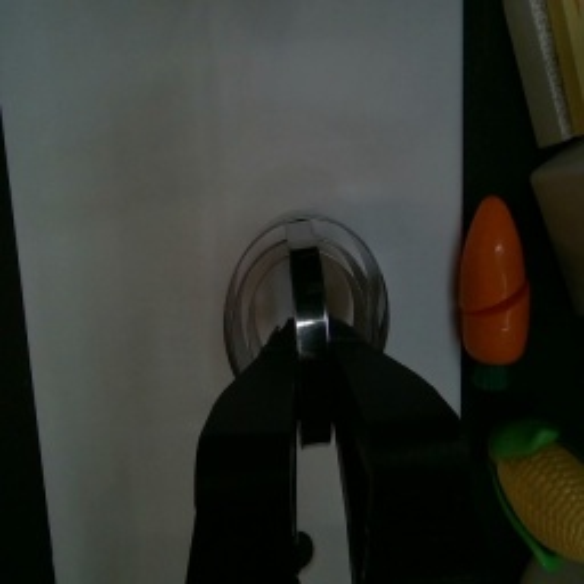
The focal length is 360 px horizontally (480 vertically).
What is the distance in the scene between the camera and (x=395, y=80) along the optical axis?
0.20 meters

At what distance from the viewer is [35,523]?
0.22 meters

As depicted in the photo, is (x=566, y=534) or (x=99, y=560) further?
(x=99, y=560)

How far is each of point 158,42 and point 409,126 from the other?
14.7 centimetres

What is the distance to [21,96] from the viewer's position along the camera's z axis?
20.6 cm

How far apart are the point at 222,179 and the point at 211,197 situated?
1.0cm

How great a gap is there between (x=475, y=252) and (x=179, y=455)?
190 millimetres

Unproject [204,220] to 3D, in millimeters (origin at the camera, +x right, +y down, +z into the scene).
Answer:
(-50, -31, 206)

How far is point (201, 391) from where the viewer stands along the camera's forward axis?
0.692 ft

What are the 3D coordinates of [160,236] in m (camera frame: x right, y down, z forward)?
(-0.076, -0.025, 0.207)

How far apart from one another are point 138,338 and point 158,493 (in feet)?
0.23

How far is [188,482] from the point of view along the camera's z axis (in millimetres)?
215

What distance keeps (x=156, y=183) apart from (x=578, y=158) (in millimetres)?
221

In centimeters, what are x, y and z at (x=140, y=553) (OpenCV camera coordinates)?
(-9.3, 11.9, 21.7)

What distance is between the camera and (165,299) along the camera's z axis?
0.21 metres

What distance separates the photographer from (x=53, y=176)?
20.7cm

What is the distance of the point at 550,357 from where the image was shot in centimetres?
20.9

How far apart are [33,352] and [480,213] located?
10.39 inches

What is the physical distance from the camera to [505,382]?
0.20 m
